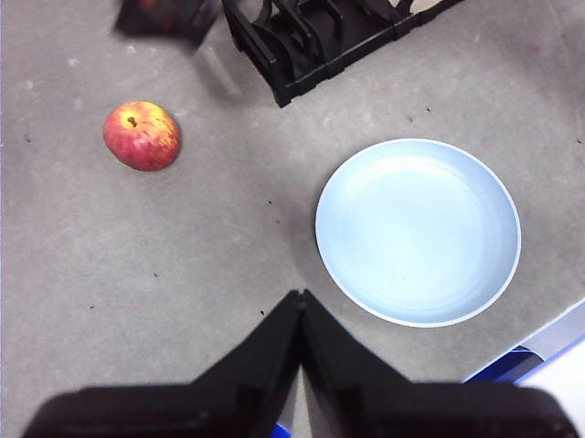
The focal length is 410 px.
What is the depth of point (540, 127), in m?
0.469
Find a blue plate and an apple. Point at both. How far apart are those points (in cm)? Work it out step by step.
Blue plate: pixel (417, 225), depth ≈ 43.6 cm
Apple: pixel (141, 132), depth ≈ 43.9 cm
Offset across the image ≈ 30.6 cm
Depth offset = 43.9 − 43.6 = 0.3 cm
Distance = √(offset across the image² + depth offset²) = √(30.6² + 0.3²) = 30.6 cm
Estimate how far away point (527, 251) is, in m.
0.422
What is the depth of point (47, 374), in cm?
41.9
